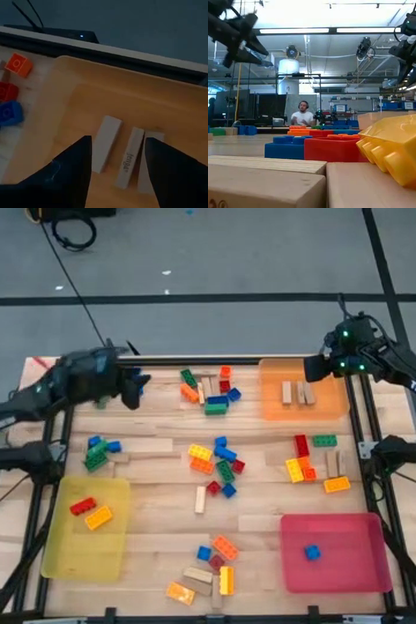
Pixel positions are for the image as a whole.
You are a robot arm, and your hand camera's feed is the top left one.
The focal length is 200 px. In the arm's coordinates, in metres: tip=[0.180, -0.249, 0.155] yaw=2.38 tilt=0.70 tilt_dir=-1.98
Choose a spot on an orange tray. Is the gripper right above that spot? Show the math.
Orange tray: at (197, 121)
Spot straight below the gripper: (144, 158)
Error right in the picture ≈ 0.070 m
Error up in the picture ≈ 0.046 m
Picture right, in the arm's axes = (cos(yaw), sin(yaw)) = (cos(2.38), sin(2.38)) = (-0.724, 0.690)
Picture up, in the arm's axes = (-sin(yaw), cos(yaw)) = (-0.690, -0.724)
Move = error right × picture right + error up × picture up = 0.070 × (-0.724, 0.690) + 0.046 × (-0.690, -0.724) = (-0.082, 0.015) m
Target = tip + move = (0.180, -0.249) + (-0.082, 0.015) = (0.098, -0.234) m
Distance to move = √((-0.082)² + 0.015²) = 0.083 m
Lined up (within 0.02 m)? 0.083 ≥ 0.02, so no
